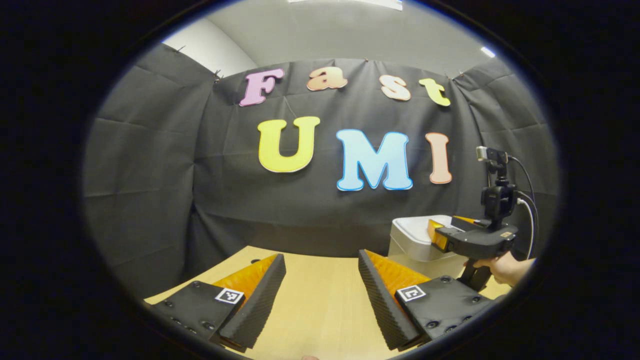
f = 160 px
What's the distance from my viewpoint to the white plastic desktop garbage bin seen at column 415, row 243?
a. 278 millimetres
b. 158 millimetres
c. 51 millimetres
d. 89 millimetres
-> a.
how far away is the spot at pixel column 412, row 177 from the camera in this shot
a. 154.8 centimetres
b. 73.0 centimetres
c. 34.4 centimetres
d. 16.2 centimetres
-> b.
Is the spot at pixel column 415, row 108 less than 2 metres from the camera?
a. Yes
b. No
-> a.
